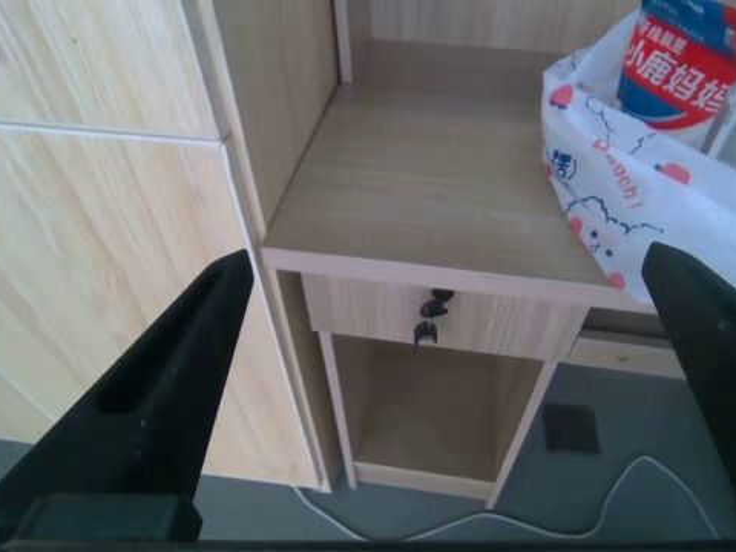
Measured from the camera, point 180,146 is 39.8 cm away.
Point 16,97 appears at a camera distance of 39.5 cm.
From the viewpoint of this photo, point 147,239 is 48.2 cm away.
